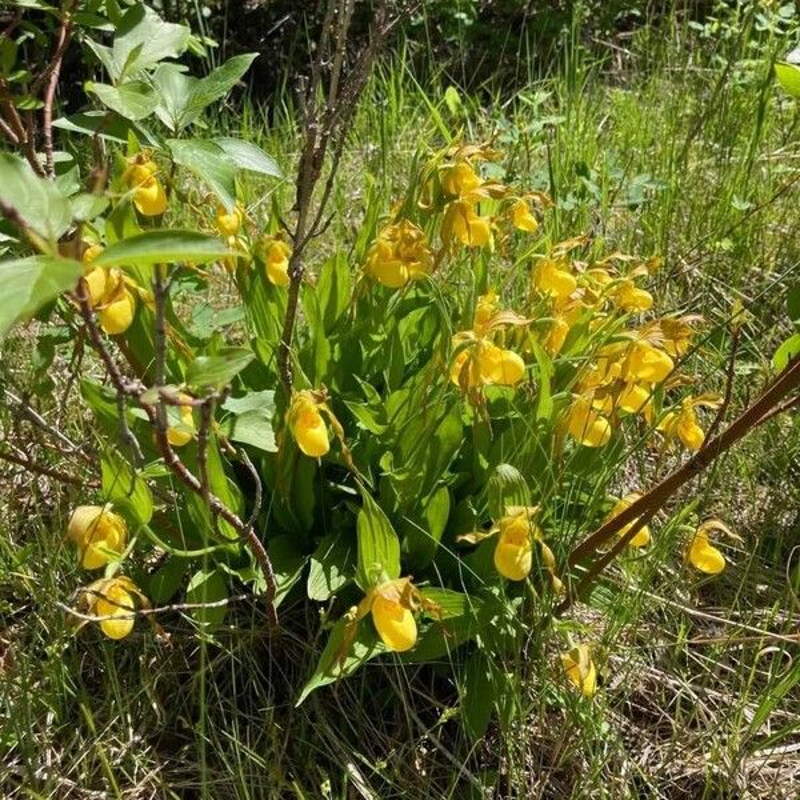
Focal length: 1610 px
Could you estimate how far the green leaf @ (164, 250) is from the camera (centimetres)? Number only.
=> 79.2
